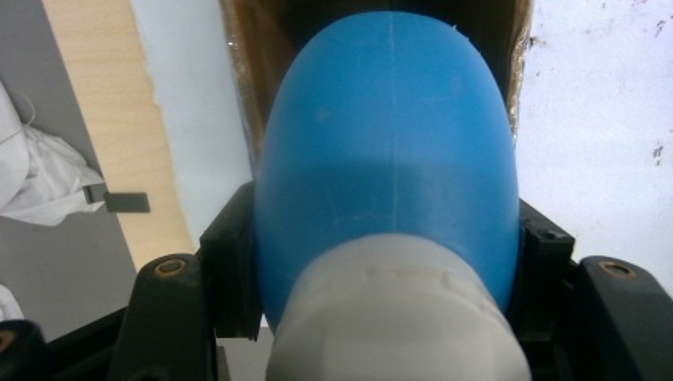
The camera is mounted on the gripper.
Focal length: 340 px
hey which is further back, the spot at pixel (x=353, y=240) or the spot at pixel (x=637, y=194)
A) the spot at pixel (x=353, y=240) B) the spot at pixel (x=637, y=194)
B

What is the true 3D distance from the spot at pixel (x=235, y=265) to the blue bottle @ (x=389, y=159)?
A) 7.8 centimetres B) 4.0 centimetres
B

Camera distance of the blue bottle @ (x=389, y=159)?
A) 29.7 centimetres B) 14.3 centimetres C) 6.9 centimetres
C

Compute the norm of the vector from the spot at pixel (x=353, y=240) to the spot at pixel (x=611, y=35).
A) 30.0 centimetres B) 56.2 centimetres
A

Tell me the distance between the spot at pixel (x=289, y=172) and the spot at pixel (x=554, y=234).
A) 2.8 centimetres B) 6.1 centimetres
B

